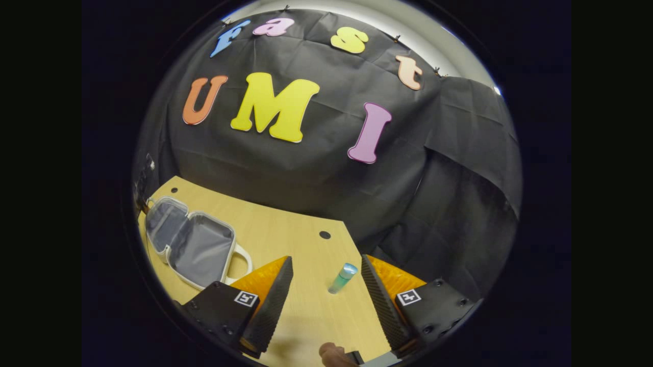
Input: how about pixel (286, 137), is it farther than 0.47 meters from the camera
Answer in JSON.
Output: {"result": true}
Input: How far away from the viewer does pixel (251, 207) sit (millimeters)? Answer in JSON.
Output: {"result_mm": 667}
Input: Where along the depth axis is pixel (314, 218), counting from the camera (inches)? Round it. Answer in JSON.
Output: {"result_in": 30}
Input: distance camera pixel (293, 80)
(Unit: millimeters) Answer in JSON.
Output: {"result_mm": 541}
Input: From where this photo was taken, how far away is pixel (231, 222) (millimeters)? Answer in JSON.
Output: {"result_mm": 520}
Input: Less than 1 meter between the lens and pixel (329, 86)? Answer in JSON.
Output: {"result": true}
